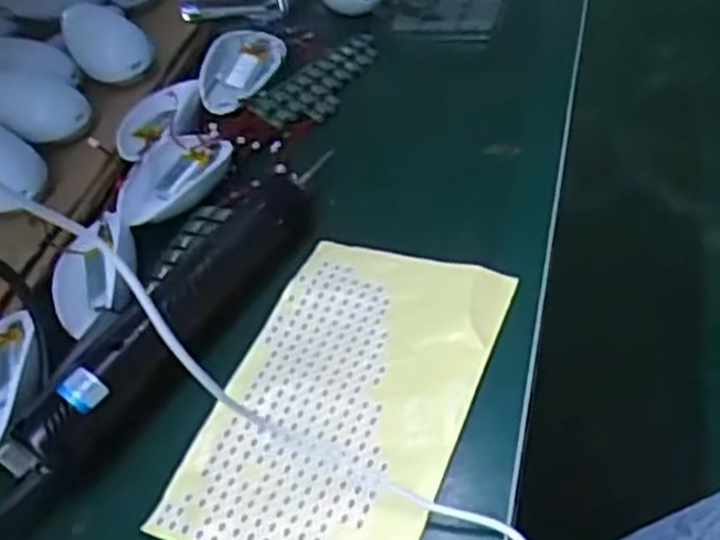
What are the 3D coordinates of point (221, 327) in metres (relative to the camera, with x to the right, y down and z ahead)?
(-0.073, 0.030, 0.435)

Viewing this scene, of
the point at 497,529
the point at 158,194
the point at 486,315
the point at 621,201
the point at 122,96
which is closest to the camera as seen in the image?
the point at 497,529

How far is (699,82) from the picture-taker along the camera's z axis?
1.53 metres

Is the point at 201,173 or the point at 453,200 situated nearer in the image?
the point at 201,173

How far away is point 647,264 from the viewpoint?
1235 mm

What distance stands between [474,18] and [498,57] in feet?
0.12

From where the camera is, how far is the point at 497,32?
0.59 meters

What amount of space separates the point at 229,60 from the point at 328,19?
0.09 meters

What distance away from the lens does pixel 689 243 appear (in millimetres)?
1287

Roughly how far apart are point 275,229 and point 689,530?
0.30 meters

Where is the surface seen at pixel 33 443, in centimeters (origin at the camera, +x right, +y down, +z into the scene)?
(-14.8, 7.9, 38.4)

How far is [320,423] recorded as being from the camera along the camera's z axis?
39.9 centimetres

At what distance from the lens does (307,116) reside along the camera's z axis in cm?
55.2

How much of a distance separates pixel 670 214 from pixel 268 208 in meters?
1.00

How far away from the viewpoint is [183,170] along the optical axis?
511 millimetres

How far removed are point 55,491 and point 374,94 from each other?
1.075ft

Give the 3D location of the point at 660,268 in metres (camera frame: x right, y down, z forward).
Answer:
(0.487, -0.002, 1.243)

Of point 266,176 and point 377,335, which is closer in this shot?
point 377,335

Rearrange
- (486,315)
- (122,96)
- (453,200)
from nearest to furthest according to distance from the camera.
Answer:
(486,315), (122,96), (453,200)

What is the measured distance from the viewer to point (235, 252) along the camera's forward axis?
44.9 centimetres

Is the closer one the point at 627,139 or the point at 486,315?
the point at 486,315

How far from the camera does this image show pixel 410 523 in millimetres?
350

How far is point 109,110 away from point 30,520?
29.3cm
